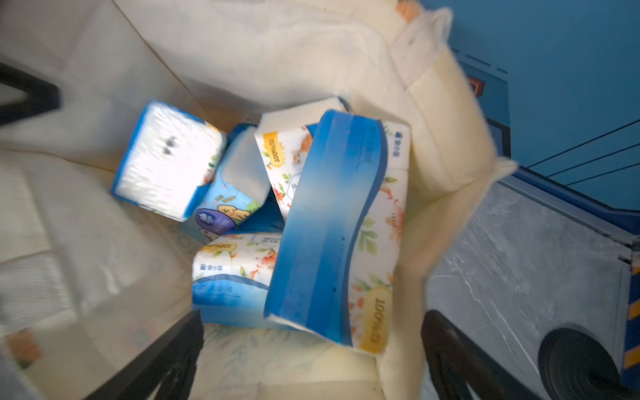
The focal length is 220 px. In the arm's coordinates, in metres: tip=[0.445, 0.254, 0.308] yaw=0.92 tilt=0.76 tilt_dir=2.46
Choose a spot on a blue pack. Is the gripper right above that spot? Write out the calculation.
Blue pack: at (329, 225)
Spot straight below the gripper: (314, 319)
Offset right in the picture: about 0.008 m
Offset up in the picture: about 0.044 m
Picture right, in the arm's axes = (cos(yaw), sin(yaw)) = (cos(0.92), sin(0.92)) = (0.606, 0.796)
Picture up, in the arm's axes = (-sin(yaw), cos(yaw)) = (-0.796, 0.606)
Move = offset right * picture right + offset up * picture up = 0.008 * (0.606, 0.796) + 0.044 * (-0.796, 0.606) = (-0.030, 0.033) m
New position = tip + move = (0.445, 0.254) + (-0.030, 0.033) = (0.415, 0.287) m
Distance to move = sqrt((-0.030)^2 + 0.033^2) = 0.045 m
Lined up (within 0.02 m)? 0.045 >= 0.02, so no
